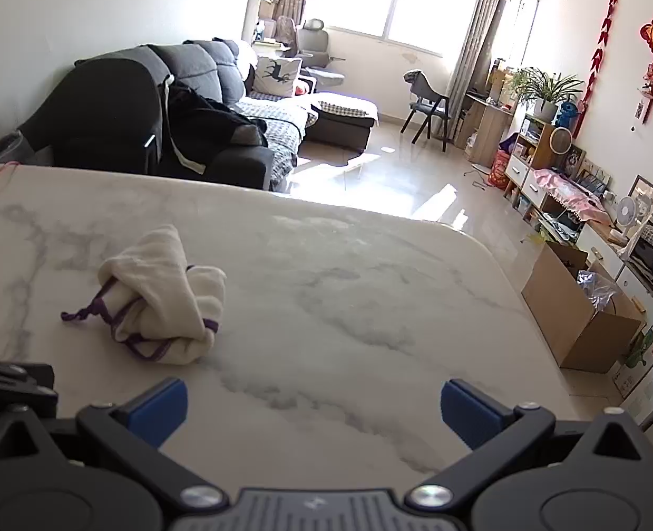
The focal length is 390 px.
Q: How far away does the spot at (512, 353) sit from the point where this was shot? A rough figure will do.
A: about 0.33 metres
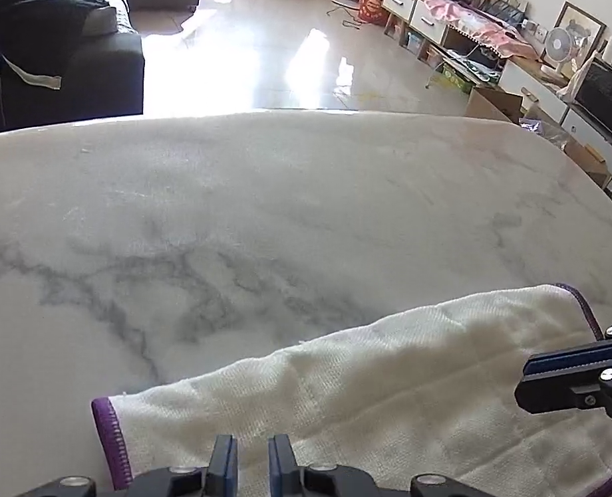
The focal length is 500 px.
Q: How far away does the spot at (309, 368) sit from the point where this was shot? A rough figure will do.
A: about 0.23 metres
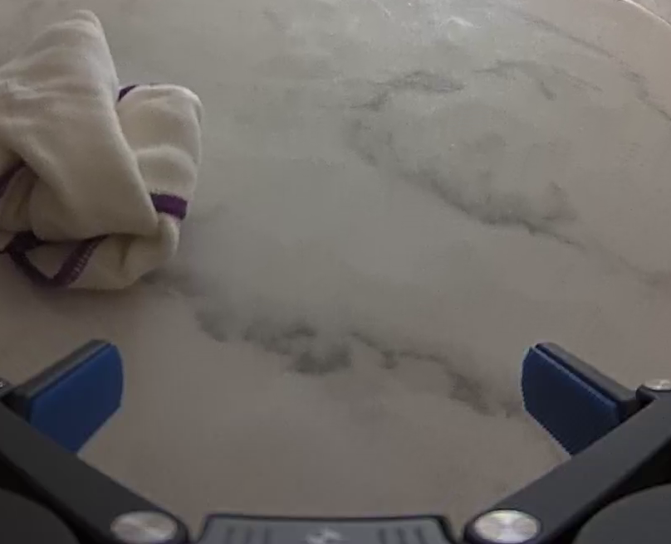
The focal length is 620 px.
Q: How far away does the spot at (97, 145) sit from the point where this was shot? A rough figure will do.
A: about 0.19 metres
